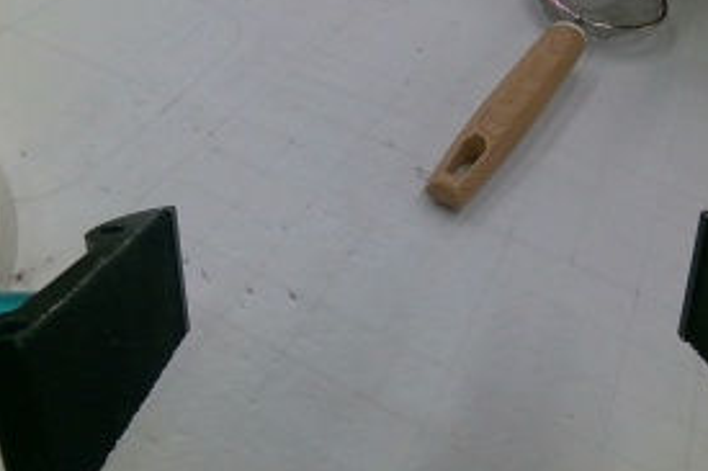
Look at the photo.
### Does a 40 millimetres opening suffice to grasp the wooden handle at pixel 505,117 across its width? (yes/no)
Yes

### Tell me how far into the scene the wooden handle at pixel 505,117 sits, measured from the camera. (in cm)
About 22.8 centimetres.

